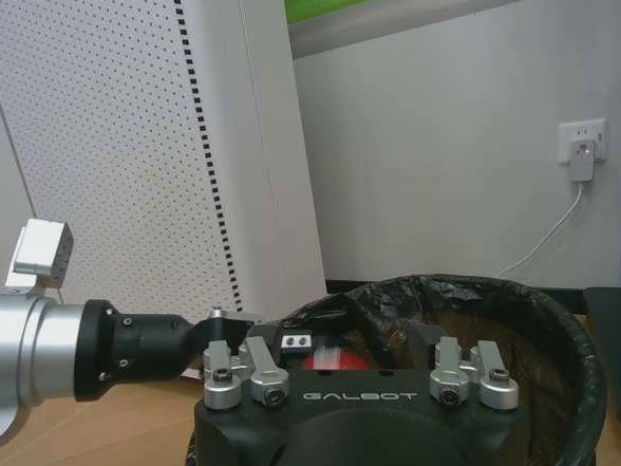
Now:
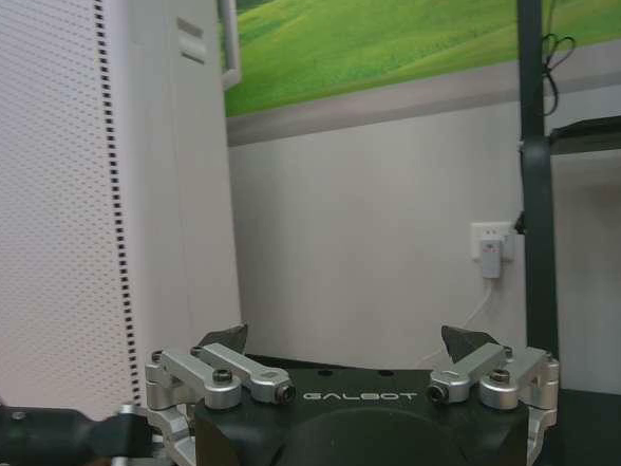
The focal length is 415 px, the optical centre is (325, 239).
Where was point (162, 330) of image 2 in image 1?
[257, 254]
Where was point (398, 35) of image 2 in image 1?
out of view
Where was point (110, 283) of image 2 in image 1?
[203, 210]
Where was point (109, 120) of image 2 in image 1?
[184, 29]
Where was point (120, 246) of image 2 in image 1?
[211, 173]
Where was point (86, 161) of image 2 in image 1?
[162, 78]
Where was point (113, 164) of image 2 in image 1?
[194, 79]
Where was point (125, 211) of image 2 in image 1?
[212, 131]
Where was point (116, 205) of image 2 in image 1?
[202, 125]
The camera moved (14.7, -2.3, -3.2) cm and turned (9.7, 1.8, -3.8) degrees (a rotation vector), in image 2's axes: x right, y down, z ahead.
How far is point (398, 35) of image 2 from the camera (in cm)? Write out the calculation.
Match in image 1: out of view, so can't triangulate
Depth by eye ≈ 97.1 cm
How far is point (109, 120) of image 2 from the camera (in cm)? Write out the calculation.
Match in image 1: (184, 29)
Lens distortion: small
Without the rotation = (184, 29) rotated by (-9.7, -1.8, 3.8) degrees = (191, 101)
Parallax in x = 191 − 109 = 82 px
Pixels from centre = 191 − 325 = -134 px
Depth = (focal length × move right − pixels from centre × move ahead) / parallax = (415 × 14.7 − (-134) × (-3.2)) / 82 = (6100.5 − 428.8) / 82 = 5671.7 / 82 = 69.2 cm
